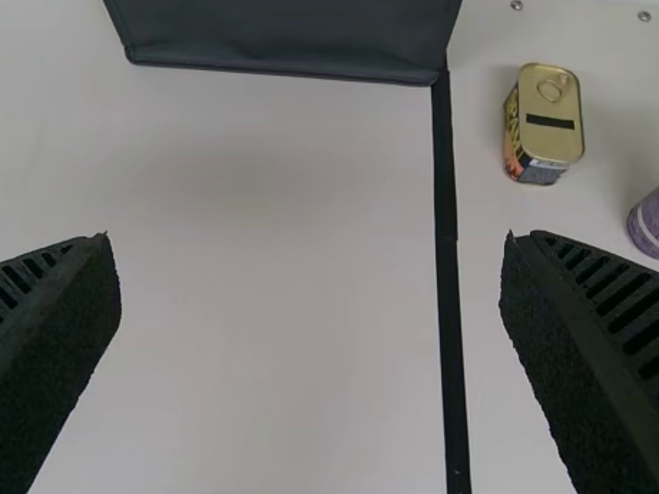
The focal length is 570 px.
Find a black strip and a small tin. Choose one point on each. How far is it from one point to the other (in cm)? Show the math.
Black strip: at (443, 148), depth ≈ 51.4 cm
Small tin: at (542, 135), depth ≈ 47.4 cm
Gap in the image plane ≈ 7.7 cm
Depth gap = 51.4 - 47.4 = 4.0 cm
Straight-line distance = √(gap in the image plane² + depth gap²) = √(7.7² + 4.0²) = 8.7 cm
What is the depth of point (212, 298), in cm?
43.9
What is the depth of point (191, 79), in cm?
52.6
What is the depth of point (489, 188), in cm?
50.0
